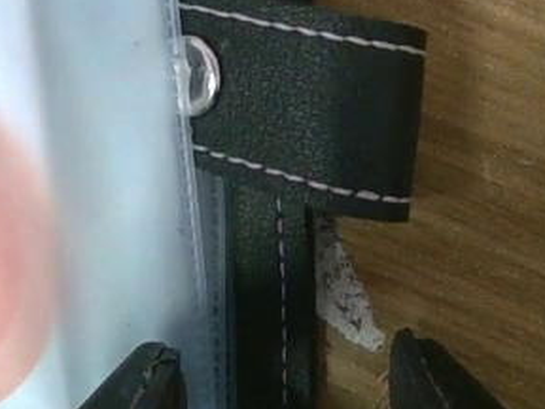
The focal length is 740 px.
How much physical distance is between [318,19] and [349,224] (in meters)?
0.030

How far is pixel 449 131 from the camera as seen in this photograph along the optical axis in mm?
92

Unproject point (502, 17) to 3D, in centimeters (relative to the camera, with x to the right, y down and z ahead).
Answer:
(2.8, -2.3, 8.7)

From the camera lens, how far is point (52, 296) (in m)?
0.096

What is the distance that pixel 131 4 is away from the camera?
8.4cm

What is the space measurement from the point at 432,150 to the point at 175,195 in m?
0.033

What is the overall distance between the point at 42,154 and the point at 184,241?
2.1cm

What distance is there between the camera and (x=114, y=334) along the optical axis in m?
0.097

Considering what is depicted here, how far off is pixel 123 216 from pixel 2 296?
0.020 metres

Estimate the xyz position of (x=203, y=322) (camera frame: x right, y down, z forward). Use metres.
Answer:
(-0.009, 0.015, 0.095)

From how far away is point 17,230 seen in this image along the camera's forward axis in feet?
0.311

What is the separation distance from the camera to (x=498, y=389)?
9.7cm

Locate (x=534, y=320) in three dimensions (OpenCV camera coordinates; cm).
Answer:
(3.3, 1.4, 9.3)

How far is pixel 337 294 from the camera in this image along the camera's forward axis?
0.329 ft

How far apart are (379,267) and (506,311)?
0.055 feet

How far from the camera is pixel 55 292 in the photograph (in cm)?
9.6

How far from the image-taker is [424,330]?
9.8 centimetres

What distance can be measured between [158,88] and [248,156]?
0.013m
